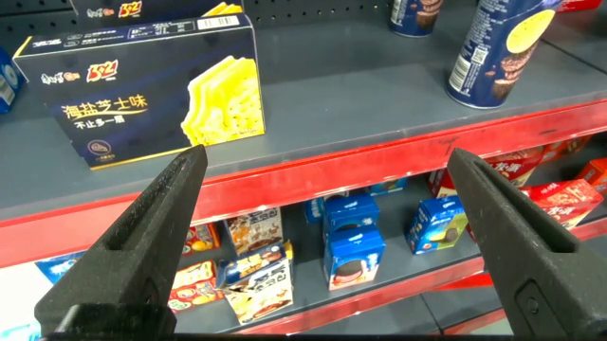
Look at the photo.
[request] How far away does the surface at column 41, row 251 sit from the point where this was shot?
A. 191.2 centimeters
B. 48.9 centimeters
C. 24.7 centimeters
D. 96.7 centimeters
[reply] C
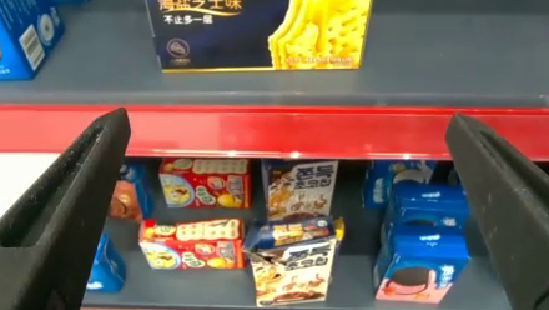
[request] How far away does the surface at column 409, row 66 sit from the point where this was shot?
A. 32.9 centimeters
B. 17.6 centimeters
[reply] A
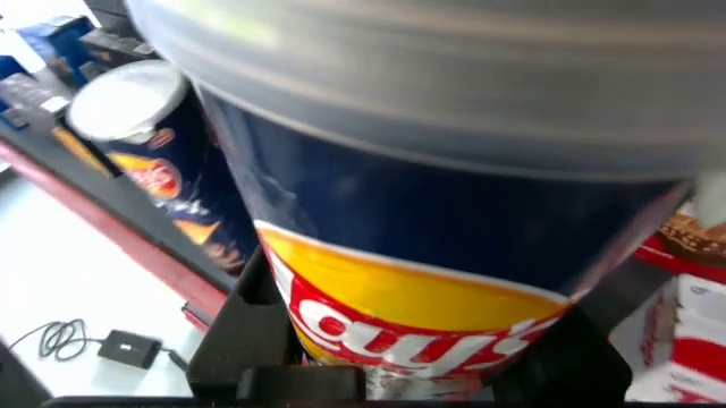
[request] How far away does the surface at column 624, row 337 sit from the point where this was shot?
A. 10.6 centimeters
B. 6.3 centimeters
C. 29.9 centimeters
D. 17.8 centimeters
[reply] C
